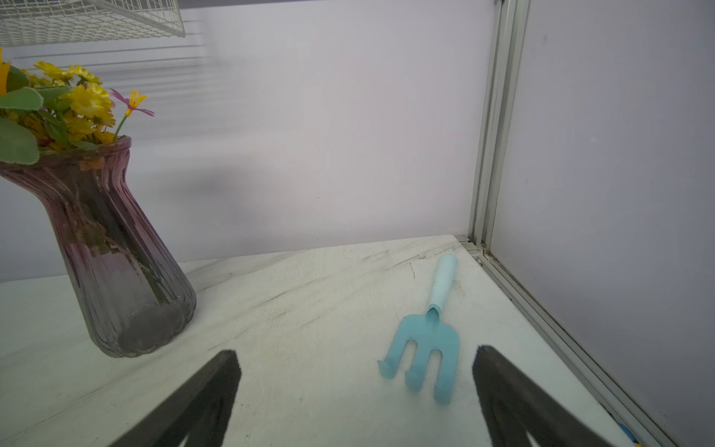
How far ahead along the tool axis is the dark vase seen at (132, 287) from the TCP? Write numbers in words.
one hundred fifty-six millimetres

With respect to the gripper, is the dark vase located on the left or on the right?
left

